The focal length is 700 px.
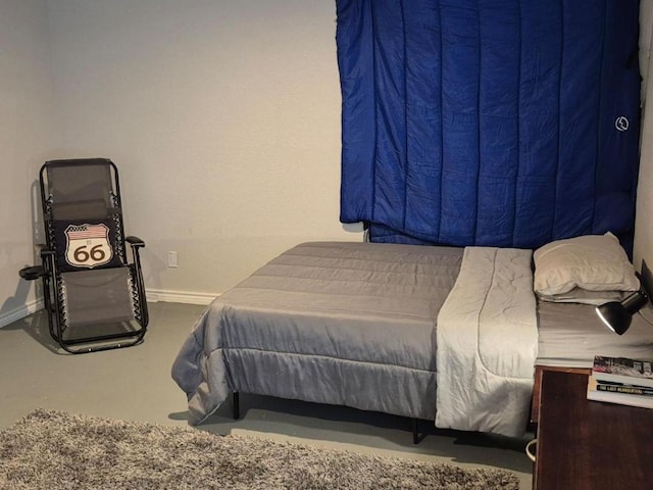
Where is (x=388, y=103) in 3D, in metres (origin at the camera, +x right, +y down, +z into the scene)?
(0.35, -0.80, 3.97)

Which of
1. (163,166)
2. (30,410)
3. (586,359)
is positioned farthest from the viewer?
(163,166)

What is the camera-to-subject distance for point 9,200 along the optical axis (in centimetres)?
430

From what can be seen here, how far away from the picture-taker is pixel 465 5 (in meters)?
3.73

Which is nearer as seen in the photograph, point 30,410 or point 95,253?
point 30,410

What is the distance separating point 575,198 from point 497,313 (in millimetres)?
1343

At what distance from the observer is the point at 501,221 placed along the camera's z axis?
387cm

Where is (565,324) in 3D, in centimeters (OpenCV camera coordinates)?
(90, 30, 264)

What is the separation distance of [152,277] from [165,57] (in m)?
1.45

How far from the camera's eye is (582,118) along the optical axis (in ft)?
12.0

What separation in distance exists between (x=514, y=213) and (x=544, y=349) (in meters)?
1.39

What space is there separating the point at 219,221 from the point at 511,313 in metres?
2.36

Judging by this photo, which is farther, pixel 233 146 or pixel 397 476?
pixel 233 146

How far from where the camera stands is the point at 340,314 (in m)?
2.86

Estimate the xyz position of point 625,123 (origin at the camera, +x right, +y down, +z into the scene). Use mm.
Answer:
(1550, -631, 3617)

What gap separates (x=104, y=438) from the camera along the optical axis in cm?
289

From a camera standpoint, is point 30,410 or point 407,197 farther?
point 407,197

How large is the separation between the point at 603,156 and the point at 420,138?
0.97m

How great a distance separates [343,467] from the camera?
8.71 ft

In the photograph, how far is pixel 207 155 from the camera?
176 inches

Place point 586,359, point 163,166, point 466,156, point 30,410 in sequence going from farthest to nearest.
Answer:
point 163,166
point 466,156
point 30,410
point 586,359

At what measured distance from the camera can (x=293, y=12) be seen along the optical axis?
413 cm

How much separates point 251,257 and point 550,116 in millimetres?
2011
